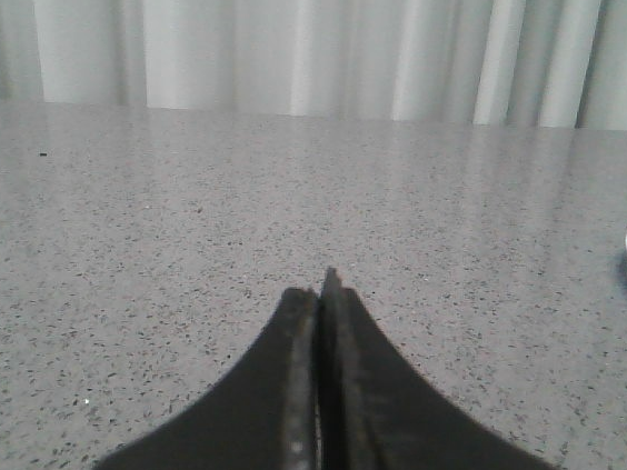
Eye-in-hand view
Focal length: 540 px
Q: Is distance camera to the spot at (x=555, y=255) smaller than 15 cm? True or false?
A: False
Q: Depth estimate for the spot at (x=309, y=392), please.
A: 7.8 cm
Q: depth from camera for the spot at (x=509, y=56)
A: 66.1 cm
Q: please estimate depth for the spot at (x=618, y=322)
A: 28.6 cm
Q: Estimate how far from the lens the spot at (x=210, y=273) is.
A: 31.4 cm
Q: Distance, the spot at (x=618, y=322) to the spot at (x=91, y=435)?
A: 25.3 cm
